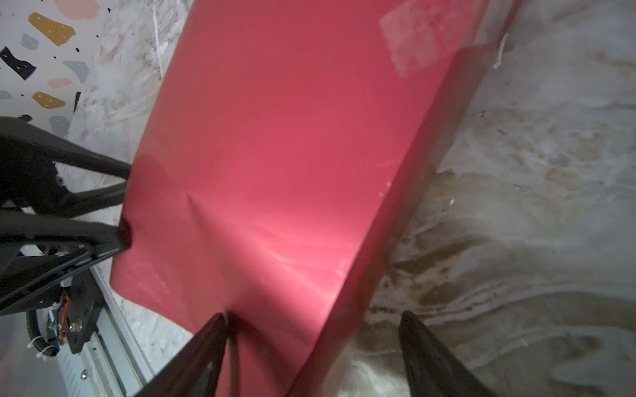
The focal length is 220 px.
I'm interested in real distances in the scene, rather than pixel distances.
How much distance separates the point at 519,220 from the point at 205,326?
5.50 inches

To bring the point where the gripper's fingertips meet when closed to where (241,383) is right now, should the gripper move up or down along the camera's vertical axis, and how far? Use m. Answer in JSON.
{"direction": "down", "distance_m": 0.017}

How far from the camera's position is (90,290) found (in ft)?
0.871

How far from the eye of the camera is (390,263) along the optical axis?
0.124 metres

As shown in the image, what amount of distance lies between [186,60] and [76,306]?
0.339 meters

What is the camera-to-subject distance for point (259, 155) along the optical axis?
76 mm

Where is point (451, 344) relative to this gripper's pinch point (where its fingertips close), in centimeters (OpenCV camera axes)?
(6.7, 1.6, 1.2)

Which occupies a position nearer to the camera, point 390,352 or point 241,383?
point 241,383

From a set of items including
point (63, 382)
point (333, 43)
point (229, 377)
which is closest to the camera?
point (333, 43)

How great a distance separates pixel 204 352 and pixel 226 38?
4.42 inches

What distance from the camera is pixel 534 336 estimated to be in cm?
9.4

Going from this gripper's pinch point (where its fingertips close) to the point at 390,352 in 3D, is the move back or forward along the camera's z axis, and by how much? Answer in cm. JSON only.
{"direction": "forward", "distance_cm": 2.3}

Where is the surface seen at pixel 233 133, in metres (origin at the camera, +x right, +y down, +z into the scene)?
(-0.030, -0.022, 0.084)

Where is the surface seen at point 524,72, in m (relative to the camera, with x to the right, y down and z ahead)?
(0.103, -0.057, 0.109)

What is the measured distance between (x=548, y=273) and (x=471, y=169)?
51mm

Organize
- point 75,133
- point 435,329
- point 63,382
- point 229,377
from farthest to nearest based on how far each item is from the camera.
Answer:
point 75,133 > point 63,382 > point 435,329 > point 229,377

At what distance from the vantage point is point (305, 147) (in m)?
0.068

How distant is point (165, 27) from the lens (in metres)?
0.296

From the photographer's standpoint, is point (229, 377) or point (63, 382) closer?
point (229, 377)

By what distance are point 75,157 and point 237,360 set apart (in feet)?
0.501

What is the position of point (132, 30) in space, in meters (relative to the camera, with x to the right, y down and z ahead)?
(-0.285, -0.245, 0.349)

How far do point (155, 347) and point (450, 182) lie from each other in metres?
0.275

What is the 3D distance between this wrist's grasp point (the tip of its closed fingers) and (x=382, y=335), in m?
0.050

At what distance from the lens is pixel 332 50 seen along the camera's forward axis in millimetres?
66

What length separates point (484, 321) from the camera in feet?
0.334

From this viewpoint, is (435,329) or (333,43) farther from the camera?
(435,329)

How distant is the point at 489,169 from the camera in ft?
0.359
